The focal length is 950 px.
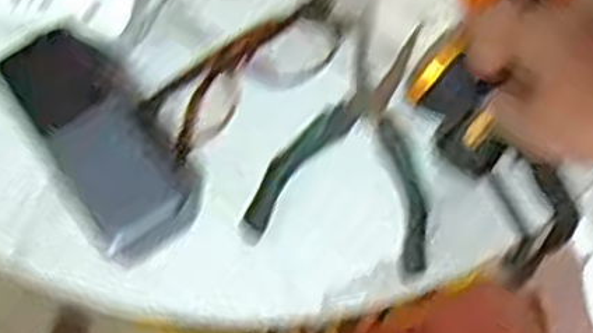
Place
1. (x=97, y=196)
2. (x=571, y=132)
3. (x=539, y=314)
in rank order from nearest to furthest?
1. (x=571, y=132)
2. (x=97, y=196)
3. (x=539, y=314)

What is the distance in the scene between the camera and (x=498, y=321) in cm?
99.8

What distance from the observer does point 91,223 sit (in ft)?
1.67

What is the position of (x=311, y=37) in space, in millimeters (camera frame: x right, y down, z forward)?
(9, -77, 572)

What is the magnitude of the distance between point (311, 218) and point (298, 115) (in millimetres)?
63

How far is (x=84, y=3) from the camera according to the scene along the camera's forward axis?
0.56 m

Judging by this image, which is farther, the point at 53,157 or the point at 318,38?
the point at 318,38

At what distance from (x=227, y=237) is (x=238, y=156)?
5.0 centimetres

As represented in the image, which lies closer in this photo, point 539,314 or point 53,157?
point 53,157

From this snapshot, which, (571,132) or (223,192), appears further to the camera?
(223,192)

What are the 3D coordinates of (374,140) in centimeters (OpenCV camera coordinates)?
(4.5, -1.5, 55.6)

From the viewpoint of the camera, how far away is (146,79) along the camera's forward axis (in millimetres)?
566

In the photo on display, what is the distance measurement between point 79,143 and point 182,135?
0.208 ft

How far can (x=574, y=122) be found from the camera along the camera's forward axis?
41.9 cm

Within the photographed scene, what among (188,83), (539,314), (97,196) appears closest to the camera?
(97,196)

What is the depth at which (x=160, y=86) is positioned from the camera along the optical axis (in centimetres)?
56.6

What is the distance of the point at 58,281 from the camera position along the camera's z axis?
0.54 metres

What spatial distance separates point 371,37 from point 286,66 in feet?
0.18

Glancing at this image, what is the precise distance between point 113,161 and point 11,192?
0.202ft

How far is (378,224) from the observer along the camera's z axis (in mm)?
549

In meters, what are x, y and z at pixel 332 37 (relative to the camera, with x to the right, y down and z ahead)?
(0.021, -0.077, 0.573)

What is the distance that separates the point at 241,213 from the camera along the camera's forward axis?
550mm

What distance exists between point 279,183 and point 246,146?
3.0 centimetres
